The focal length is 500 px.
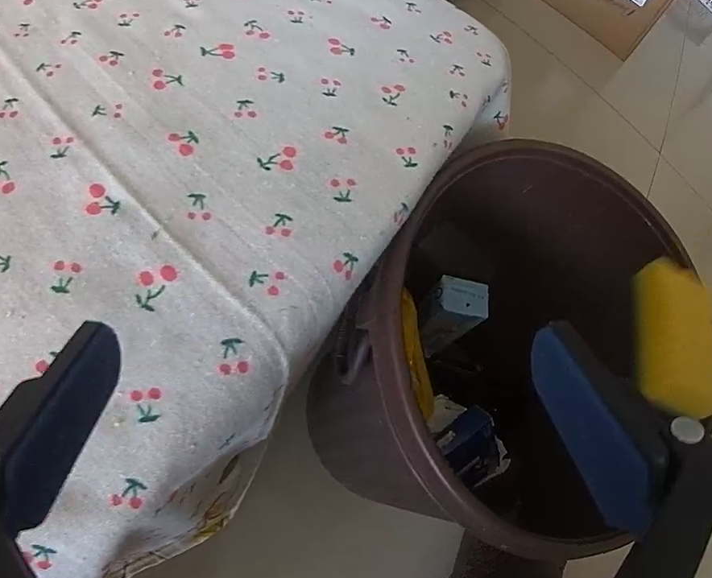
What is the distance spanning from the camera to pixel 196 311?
0.541 feet

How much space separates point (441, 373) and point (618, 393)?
375mm

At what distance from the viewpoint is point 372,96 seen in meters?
0.236

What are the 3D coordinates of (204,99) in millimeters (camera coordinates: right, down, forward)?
(-69, -85, 205)

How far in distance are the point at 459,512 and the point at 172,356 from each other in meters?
0.140

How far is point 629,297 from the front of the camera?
35.6cm

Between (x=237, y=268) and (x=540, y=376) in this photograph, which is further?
(x=237, y=268)

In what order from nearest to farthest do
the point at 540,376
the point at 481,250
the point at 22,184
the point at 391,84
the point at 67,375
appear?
the point at 67,375
the point at 540,376
the point at 22,184
the point at 391,84
the point at 481,250

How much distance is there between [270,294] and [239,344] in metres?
0.022

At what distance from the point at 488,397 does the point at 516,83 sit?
57.9 centimetres

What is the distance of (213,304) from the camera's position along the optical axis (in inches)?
6.60

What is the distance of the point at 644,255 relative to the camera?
335mm

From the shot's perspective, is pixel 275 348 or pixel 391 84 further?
pixel 391 84

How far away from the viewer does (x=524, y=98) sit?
2.547ft

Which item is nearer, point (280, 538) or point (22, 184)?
point (22, 184)

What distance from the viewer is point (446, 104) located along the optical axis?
0.248 metres

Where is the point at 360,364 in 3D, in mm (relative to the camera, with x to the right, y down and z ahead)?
(3, 40, 259)

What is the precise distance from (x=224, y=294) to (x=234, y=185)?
0.158ft

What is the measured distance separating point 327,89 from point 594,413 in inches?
7.82

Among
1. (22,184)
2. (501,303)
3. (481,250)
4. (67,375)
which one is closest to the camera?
(67,375)

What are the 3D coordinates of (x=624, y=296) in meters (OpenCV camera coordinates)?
(0.216, 0.015, 0.359)

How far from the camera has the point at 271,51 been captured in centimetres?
23.2

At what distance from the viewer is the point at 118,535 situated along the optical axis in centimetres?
13.1
